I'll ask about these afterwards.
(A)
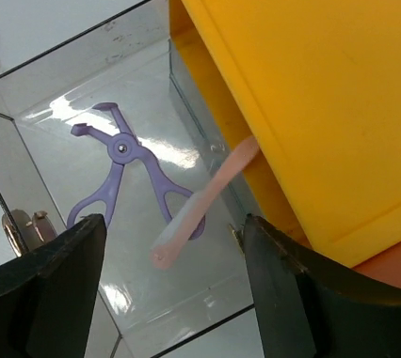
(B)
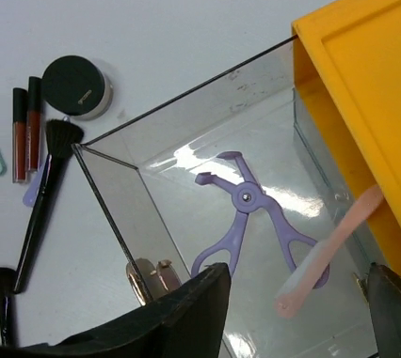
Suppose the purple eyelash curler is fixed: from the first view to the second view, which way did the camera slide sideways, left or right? left
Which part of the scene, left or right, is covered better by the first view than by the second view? right
